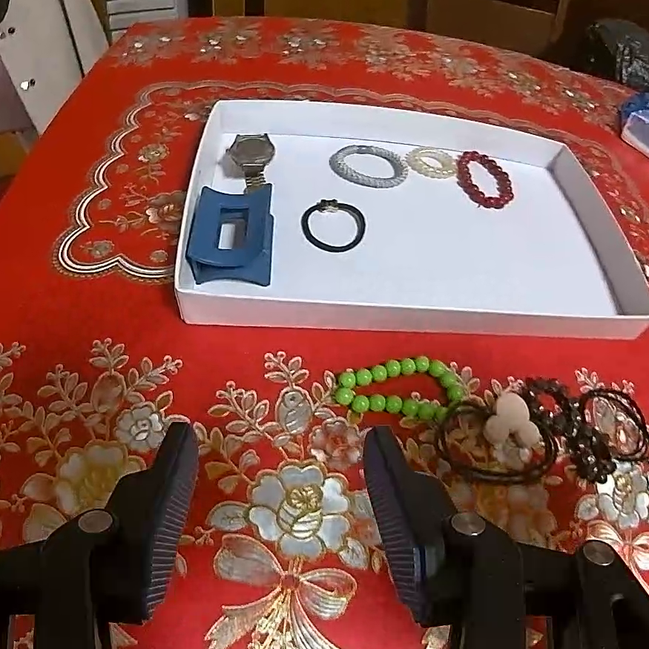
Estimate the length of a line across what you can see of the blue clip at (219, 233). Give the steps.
Actual size: about 5.1 cm
Opposite edges: (189, 232), (272, 235)
Size in pixels = sqrt((272 - 189)^2 + (235 - 232)^2) = 83 px
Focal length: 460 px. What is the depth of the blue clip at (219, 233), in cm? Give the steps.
Distance from the camera = focal length * actual size / size in pixels = 460 * 5.1 / 83 = 28.3 cm
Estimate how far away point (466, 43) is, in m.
0.571
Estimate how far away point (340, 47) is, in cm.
50.7
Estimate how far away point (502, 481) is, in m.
0.222
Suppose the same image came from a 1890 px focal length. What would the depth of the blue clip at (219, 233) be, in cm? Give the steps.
Distance from the camera = focal length * actual size / size in pixels = 1890 * 5.1 / 83 = 116.1 cm
